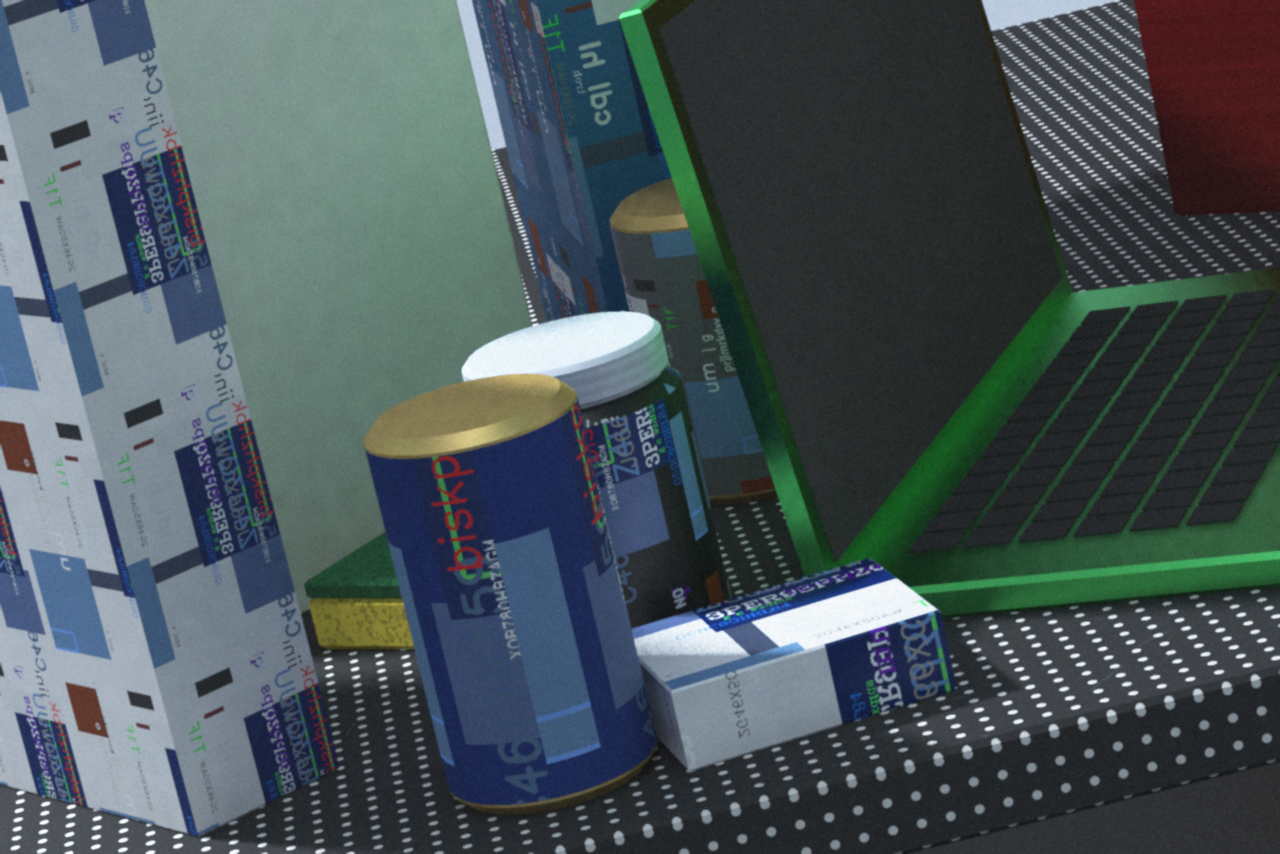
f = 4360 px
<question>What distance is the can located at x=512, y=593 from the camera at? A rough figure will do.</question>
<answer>4 feet</answer>
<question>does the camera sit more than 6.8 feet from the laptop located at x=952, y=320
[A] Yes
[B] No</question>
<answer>[B]</answer>
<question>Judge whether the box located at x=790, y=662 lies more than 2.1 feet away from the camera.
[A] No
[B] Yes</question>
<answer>[B]</answer>
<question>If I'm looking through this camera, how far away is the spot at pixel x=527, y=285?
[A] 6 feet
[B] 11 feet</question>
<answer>[A]</answer>
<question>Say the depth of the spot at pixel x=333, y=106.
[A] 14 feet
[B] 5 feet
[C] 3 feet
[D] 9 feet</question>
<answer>[B]</answer>
